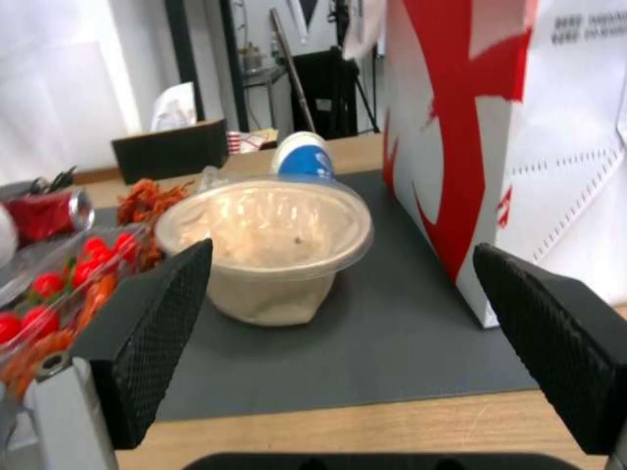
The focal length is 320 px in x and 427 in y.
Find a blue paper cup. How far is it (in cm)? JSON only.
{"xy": [302, 156], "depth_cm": 40.3}
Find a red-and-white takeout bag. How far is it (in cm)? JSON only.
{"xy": [497, 131], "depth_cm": 20.6}
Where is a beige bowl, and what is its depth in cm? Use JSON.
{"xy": [268, 242], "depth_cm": 34.5}
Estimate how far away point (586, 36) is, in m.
0.19
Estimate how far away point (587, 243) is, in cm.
22.7
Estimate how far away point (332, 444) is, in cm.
19.5
